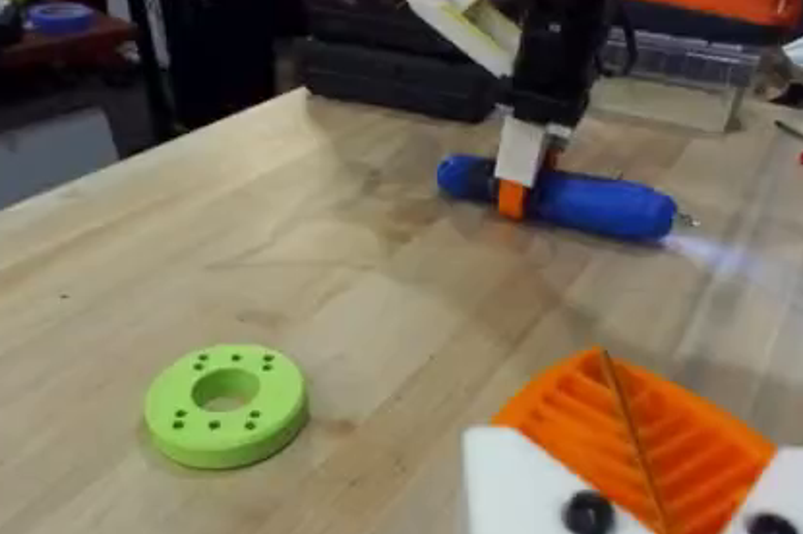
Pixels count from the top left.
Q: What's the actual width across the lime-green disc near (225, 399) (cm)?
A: 8.7 centimetres
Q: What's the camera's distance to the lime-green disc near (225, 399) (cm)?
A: Maybe 41.7 centimetres.
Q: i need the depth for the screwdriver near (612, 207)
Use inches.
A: Close to 22.6 inches.
